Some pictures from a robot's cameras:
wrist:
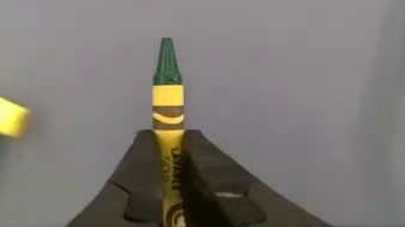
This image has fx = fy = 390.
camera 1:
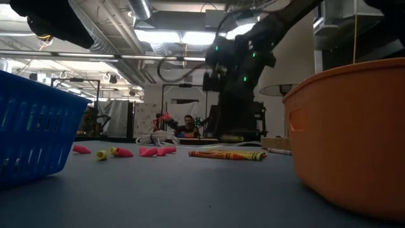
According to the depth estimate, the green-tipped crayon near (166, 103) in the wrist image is 0.104 metres from the camera.
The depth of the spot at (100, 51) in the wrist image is 0.137 metres.
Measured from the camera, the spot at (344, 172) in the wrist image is 0.147 metres away.
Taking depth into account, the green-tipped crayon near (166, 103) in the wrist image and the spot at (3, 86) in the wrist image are 0.069 metres apart.
